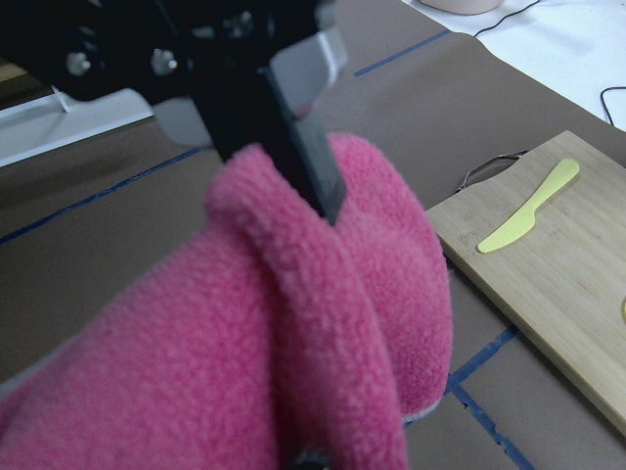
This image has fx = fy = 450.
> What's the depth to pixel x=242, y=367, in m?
0.099 metres or so.
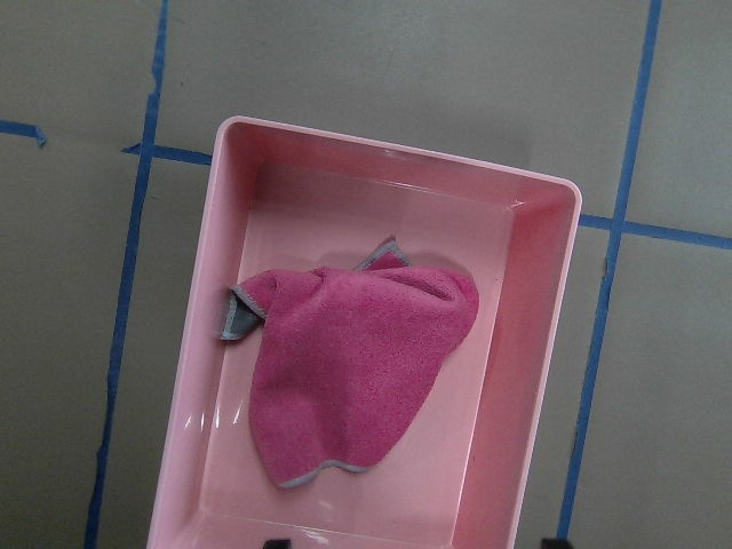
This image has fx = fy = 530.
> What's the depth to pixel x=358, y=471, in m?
0.454 metres or so.
